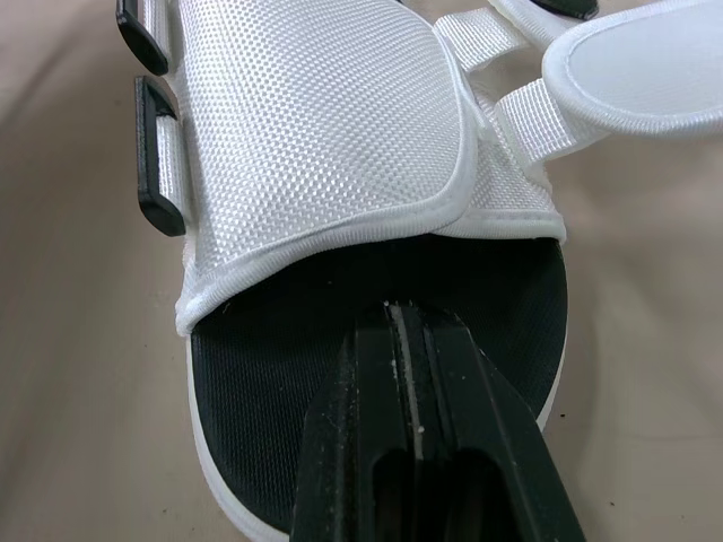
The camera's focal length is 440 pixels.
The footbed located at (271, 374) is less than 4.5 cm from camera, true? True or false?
False
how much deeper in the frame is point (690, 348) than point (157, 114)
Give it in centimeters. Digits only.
2.3
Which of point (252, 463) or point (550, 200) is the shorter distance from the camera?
point (252, 463)
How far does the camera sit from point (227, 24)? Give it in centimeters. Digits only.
10.2
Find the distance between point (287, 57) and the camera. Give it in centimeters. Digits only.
9.6
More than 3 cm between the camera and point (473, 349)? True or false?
True
